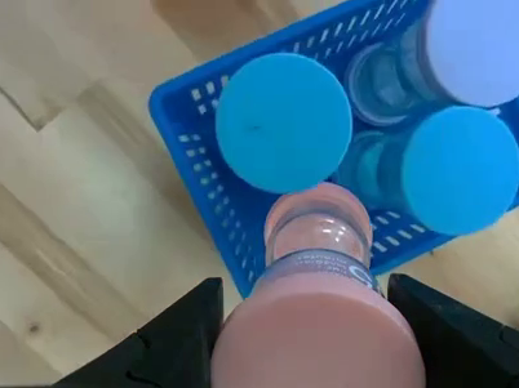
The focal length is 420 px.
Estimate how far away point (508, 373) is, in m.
0.061
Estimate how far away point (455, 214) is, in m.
0.142
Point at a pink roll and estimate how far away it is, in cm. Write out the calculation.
Pixel: (318, 353)
Opposite edges: (210, 373), (390, 303)
Size in pixels = sqrt((390 - 210)^2 + (373 - 303)^2) = 193 px
Real size ≈ 3.6 cm
Distance = focal length * real size / size in pixels = 420 * 3.6 / 193 = 7.8 cm
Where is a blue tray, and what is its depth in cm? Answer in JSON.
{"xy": [202, 192], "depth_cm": 17.5}
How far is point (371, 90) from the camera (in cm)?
20.3
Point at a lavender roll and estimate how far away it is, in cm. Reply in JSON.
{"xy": [487, 45], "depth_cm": 13.6}
